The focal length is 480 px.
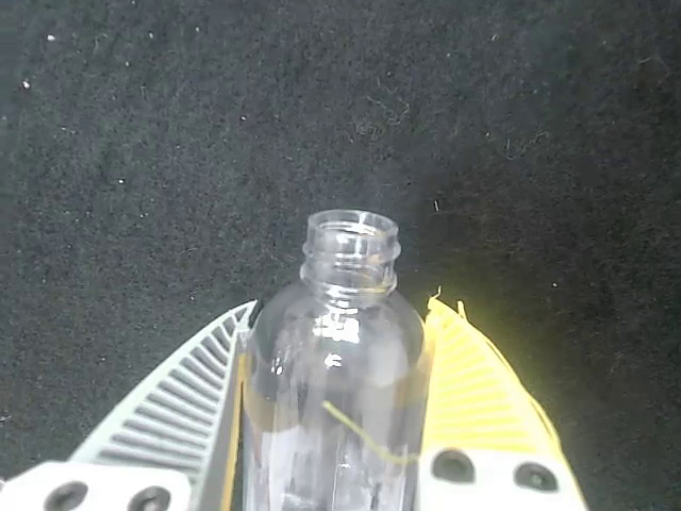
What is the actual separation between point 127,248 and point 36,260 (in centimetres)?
3.4

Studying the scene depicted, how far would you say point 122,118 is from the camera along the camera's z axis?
0.15 metres

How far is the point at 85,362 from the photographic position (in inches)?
6.92

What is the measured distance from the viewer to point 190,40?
0.14m

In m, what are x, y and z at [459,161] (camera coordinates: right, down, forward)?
(0.038, -0.026, 0.141)

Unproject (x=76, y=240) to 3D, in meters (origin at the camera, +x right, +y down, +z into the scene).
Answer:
(-0.084, -0.003, 0.162)

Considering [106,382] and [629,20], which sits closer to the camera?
[629,20]

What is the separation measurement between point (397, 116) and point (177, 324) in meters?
0.10

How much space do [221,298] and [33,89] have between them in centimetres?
8.7

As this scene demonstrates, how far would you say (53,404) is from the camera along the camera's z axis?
0.599 ft

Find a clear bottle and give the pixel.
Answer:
[335,373]

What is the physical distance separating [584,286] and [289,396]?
10.1 centimetres

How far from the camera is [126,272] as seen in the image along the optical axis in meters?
0.16

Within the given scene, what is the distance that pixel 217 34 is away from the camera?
139 millimetres

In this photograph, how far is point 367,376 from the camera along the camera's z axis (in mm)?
94

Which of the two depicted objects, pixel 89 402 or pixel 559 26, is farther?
pixel 89 402

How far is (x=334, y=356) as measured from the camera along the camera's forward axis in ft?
0.32
